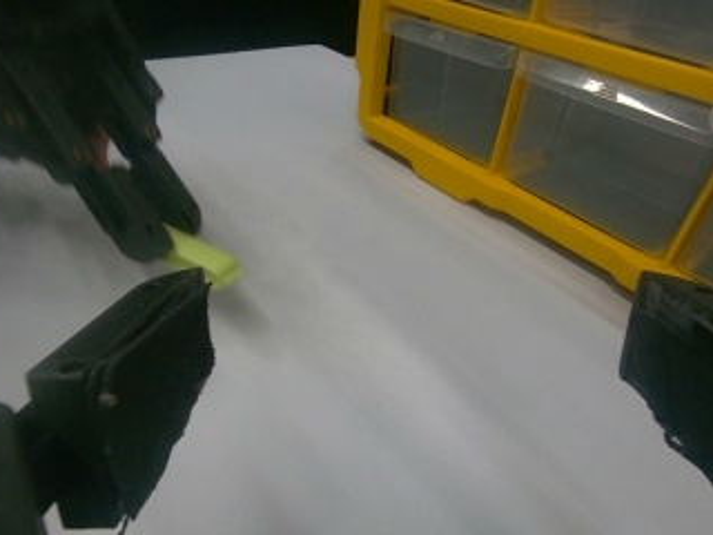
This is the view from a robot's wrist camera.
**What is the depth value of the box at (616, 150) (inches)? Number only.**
10.3

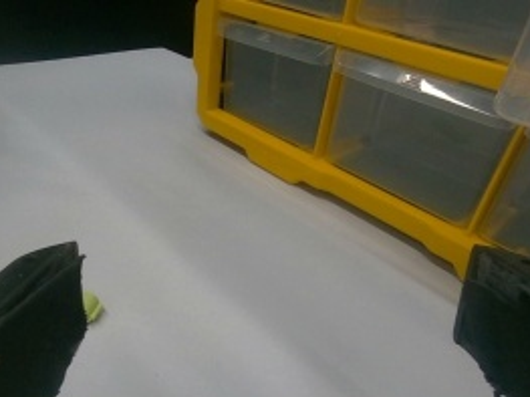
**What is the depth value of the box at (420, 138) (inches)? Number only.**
10.6

